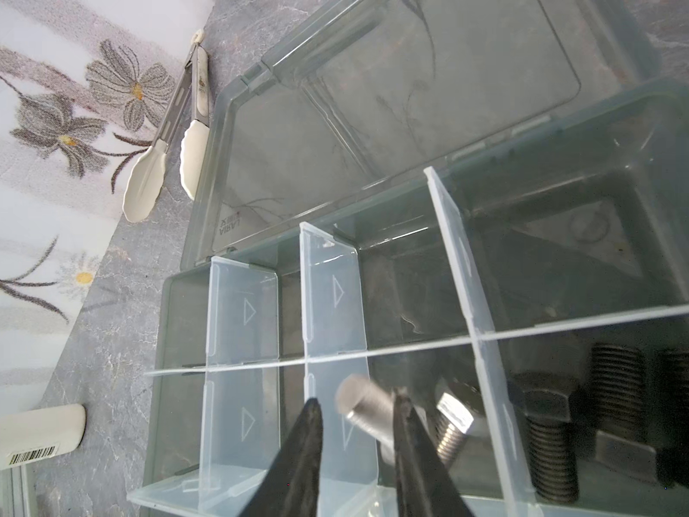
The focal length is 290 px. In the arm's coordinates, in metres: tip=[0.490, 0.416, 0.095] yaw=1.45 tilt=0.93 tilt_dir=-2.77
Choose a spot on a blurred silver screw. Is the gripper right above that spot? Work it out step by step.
Blurred silver screw: pixel (363, 408)
Spot straight below the gripper: (383, 404)
Error right in the image ~ -0.005 m
Error up in the image ~ -0.001 m
Image right, in the arm's axes = (cos(yaw), sin(yaw)) = (cos(1.45), sin(1.45)) = (0.121, 0.993)
Image up, in the arm's axes = (-sin(yaw), cos(yaw)) = (-0.993, 0.121)
Move = error right * image right + error up * image up = -0.005 * (0.121, 0.993) + (-0.001) * (-0.993, 0.121) = (0.000, -0.005) m
New position = tip + move = (0.490, 0.416) + (0.000, -0.005) = (0.490, 0.411) m
Length of the move = sqrt(0.000**2 + (-0.005)**2) = 0.005 m
Lined up (within 0.02 m)? 0.005 < 0.02, so yes
